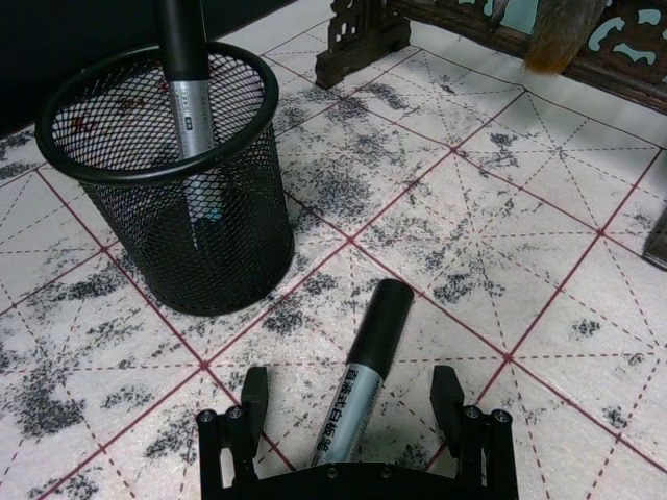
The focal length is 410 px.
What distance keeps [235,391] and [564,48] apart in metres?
0.24

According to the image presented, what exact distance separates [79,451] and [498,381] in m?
0.18

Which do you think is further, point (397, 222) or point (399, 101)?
point (399, 101)

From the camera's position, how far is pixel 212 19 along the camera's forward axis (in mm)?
404

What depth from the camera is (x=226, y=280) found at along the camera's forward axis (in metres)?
0.19

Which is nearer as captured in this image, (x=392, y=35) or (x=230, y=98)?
(x=230, y=98)

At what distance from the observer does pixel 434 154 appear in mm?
275

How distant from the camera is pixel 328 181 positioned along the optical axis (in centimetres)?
26.2

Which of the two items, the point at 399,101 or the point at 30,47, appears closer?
the point at 399,101

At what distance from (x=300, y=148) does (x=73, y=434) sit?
0.20 m

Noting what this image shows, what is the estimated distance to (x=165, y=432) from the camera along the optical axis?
0.18m

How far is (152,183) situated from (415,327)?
0.14 meters

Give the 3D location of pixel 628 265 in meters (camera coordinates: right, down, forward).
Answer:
(0.160, 0.008, 0.218)

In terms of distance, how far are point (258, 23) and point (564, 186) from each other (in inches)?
12.48

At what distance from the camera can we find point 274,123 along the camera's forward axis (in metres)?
0.30

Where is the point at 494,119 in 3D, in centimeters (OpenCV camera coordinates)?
(11.9, -9.5, 29.7)

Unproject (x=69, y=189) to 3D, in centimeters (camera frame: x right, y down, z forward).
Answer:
(-17.1, -4.0, 26.5)

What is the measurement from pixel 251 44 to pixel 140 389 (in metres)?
0.31

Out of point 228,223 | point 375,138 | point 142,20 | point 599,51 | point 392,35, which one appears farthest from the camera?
point 142,20

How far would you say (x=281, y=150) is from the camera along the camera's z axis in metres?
0.28

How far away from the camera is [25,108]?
320 mm

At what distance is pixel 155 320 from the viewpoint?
208 mm

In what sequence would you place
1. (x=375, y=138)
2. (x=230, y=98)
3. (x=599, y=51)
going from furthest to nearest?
(x=375, y=138) → (x=599, y=51) → (x=230, y=98)
